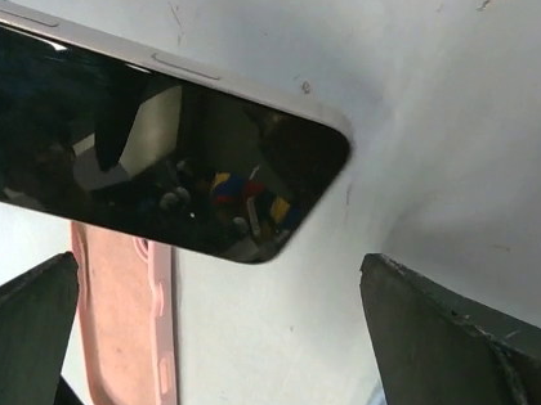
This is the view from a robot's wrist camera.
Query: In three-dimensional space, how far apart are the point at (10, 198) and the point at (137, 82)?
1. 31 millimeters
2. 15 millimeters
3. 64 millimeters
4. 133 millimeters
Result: 3
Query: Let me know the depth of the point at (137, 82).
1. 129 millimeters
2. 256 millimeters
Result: 1
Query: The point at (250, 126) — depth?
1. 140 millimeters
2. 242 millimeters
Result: 1
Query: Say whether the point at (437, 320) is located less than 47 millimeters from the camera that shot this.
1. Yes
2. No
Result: 2
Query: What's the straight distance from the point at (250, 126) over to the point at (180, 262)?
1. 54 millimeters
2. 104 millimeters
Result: 2
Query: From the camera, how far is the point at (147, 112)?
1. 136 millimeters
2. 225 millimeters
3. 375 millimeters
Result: 1
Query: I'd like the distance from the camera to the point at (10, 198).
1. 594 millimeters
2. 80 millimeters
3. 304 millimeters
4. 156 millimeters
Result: 4
